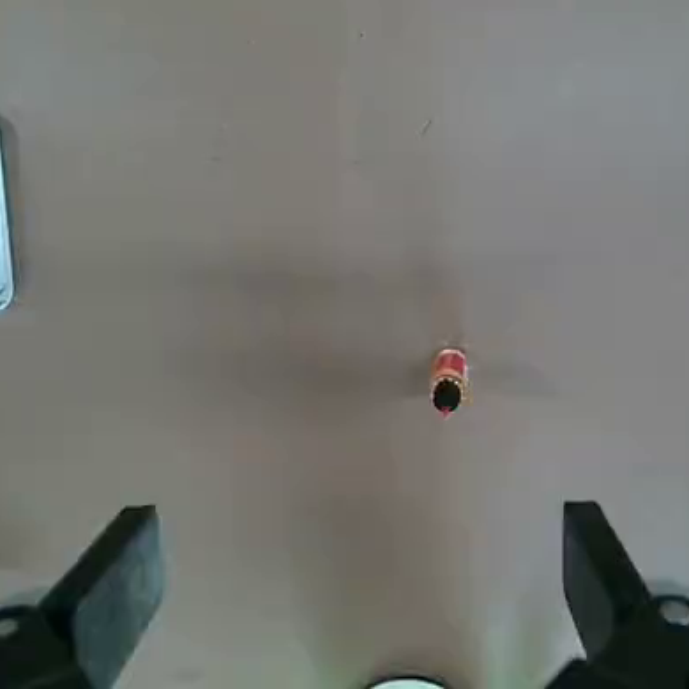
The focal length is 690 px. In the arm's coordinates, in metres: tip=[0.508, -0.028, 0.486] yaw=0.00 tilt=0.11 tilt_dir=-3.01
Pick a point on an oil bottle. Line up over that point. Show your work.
Oil bottle: at (447, 378)
Going straight down, the gripper lands at: (455, 258)
Gap right in the image ≈ -0.003 m
Gap up in the image ≈ -0.091 m
Image right, in the arm's axes = (cos(yaw), sin(yaw)) = (cos(0.00), sin(0.00)) = (1.000, 0.000)
Image up, in the arm's axes = (-sin(yaw), cos(yaw)) = (0.000, 1.000)
Move = gap right × image right + gap up × image up = -0.003 × (1.000, 0.000) + (-0.091) × (0.000, 1.000) = (-0.003, -0.091) m
New position = tip + move = (0.508, -0.028) + (-0.003, -0.091) = (0.505, -0.119) m
Distance to move = √((-0.003)² + (-0.091)²) = 0.091 m
Lined up before the move (within 0.02 m)? 0.091 ≥ 0.02, so no
